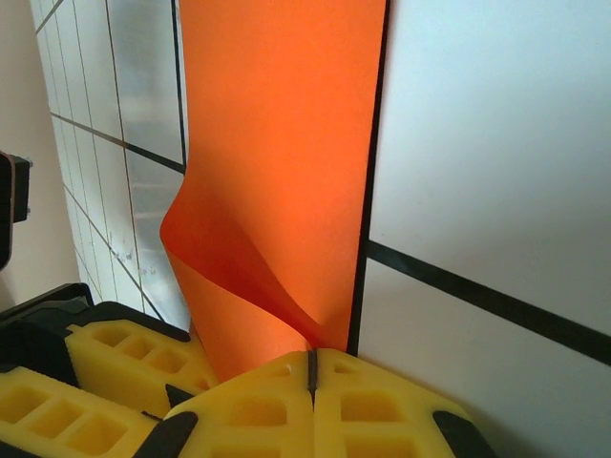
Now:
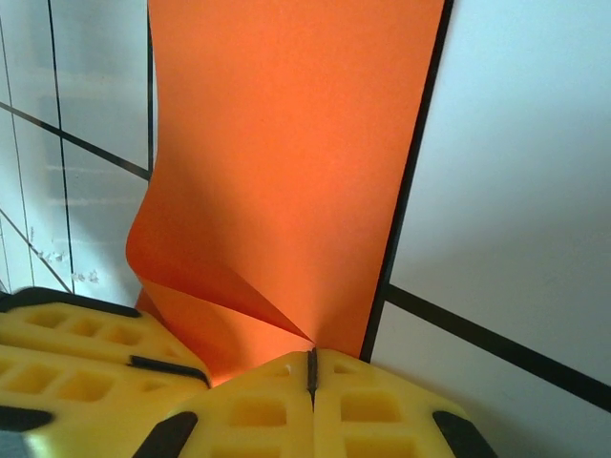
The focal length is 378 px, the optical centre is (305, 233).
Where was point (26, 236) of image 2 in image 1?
[107, 240]
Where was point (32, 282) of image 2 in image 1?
[114, 285]
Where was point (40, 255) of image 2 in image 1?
[117, 256]
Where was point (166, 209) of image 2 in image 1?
[199, 199]
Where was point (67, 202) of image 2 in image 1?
[131, 205]
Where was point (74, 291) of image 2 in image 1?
[141, 286]
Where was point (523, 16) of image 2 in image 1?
out of view
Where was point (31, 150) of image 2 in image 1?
[105, 162]
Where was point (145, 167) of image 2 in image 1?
[183, 163]
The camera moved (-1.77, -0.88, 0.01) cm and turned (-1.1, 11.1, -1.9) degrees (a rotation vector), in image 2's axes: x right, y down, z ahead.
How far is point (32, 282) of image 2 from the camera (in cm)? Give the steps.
In image 1: (114, 285)
Lens distortion: small
With the camera's turn undone = (114, 285) rotated by (1.1, -11.1, 1.9) degrees = (10, 275)
Parallax in x = 10 - 32 = -22 px
Pixels from centre = 10 - 305 = -295 px
Depth = (focal length · move right - pixels from centre · move ahead) / parallax = (378 · (-1.77) - (-295) · 0.01) / (-22) = (-669.06 - (-2.95)) / (-22) = -666.11 / (-22) = 30.3 cm
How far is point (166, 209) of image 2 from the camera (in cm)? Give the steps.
In image 1: (199, 199)
Lens distortion: small
With the camera's turn undone = (199, 199) rotated by (1.1, -11.1, 1.9) degrees = (115, 184)
Parallax in x = 115 - 166 = -51 px
Pixels from centre = 115 - 305 = -190 px
Depth = (focal length · move right - pixels from centre · move ahead) / parallax = (378 · (-1.77) - (-190) · 0.01) / (-51) = (-669.06 - (-1.9)) / (-51) = -667.16 / (-51) = 13.1 cm
